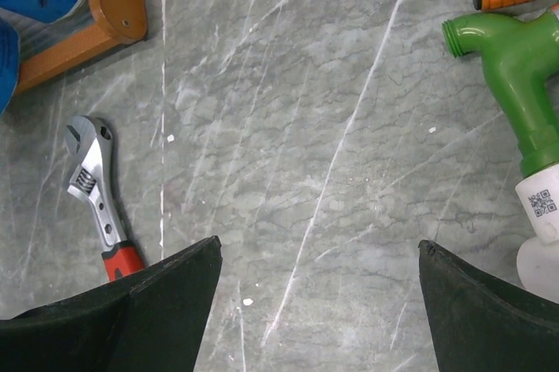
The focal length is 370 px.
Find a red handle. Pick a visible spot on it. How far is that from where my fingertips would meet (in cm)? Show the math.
Where the fingertips would meet: at (316, 246), depth ≈ 14.9 cm
Red handle: at (123, 263), depth ≈ 29.3 cm
Ahead = object depth - fingertip depth = 29.3 - 14.9 = 14.4 cm
Right of the fingertips ≈ -16.1 cm
Down from the fingertips ≈ 3.2 cm
Total distance = √(ahead² + right² + down²) = √(14.4² + (-16.1)² + 3.2²) = 21.8 cm
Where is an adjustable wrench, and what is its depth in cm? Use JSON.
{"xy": [89, 135], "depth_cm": 30.7}
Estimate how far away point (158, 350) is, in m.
0.098
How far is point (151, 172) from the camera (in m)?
0.300
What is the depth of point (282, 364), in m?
0.254
